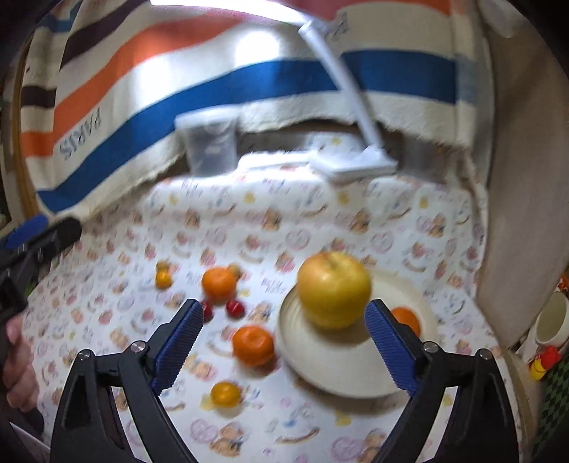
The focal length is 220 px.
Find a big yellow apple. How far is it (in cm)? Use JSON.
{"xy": [333, 282], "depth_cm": 21.2}
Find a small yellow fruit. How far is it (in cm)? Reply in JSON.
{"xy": [226, 394], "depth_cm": 15.4}
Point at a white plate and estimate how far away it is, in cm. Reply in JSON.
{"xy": [342, 362], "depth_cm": 20.0}
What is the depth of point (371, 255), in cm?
31.9
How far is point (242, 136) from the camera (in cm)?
37.9
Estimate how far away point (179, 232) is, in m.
0.349
